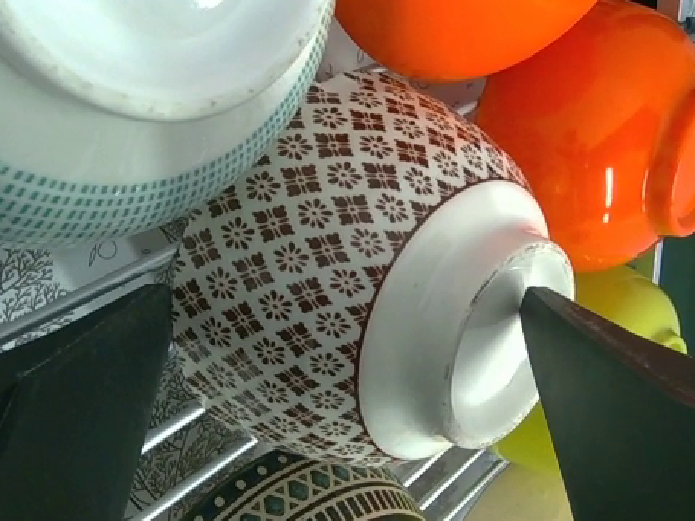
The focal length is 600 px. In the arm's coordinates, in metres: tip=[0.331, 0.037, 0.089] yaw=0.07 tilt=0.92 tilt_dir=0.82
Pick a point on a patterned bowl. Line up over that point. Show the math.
Patterned bowl: at (318, 268)
Spot straight below the gripper: (346, 301)
Error right in the picture: about -0.018 m
Error up in the picture: about 0.016 m
Picture right, in the arm's axes = (cos(yaw), sin(yaw)) = (cos(0.07), sin(0.07)) = (0.998, 0.070)
Picture up, in the arm's axes = (-sin(yaw), cos(yaw)) = (-0.070, 0.998)
Move = error right * picture right + error up * picture up = -0.018 * (0.998, 0.070) + 0.016 * (-0.070, 0.998) = (-0.019, 0.015) m
Target = tip + move = (0.331, 0.037) + (-0.019, 0.015) = (0.312, 0.052) m
Distance to move = sqrt((-0.019)^2 + 0.015^2) = 0.024 m
Already lined up (within 0.02 m)? 0.024 >= 0.02, so no
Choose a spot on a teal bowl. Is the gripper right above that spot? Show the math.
Teal bowl: at (104, 40)
Spot straight below the gripper: (346, 301)
Error right in the picture: about -0.066 m
Error up in the picture: about 0.063 m
Picture right, in the arm's axes = (cos(yaw), sin(yaw)) = (cos(0.07), sin(0.07)) = (0.998, 0.070)
Picture up, in the arm's axes = (-sin(yaw), cos(yaw)) = (-0.070, 0.998)
Move = error right * picture right + error up * picture up = -0.066 * (0.998, 0.070) + 0.063 * (-0.070, 0.998) = (-0.070, 0.058) m
Target = tip + move = (0.331, 0.037) + (-0.070, 0.058) = (0.261, 0.095) m
Distance to move = sqrt((-0.070)^2 + 0.058^2) = 0.091 m
Lined up (within 0.02 m)? 0.091 >= 0.02, so no
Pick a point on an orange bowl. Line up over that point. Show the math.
Orange bowl: at (594, 147)
Spot straight below the gripper: (346, 301)
Error right in the picture: about 0.089 m
Error up in the picture: about 0.031 m
Picture right, in the arm's axes = (cos(yaw), sin(yaw)) = (cos(0.07), sin(0.07)) = (0.998, 0.070)
Picture up, in the arm's axes = (-sin(yaw), cos(yaw)) = (-0.070, 0.998)
Move = error right * picture right + error up * picture up = 0.089 * (0.998, 0.070) + 0.031 * (-0.070, 0.998) = (0.087, 0.037) m
Target = tip + move = (0.331, 0.037) + (0.087, 0.037) = (0.418, 0.074) m
Distance to move = sqrt(0.087^2 + 0.037^2) = 0.095 m
Already lined up (within 0.02 m)? 0.095 >= 0.02, so no
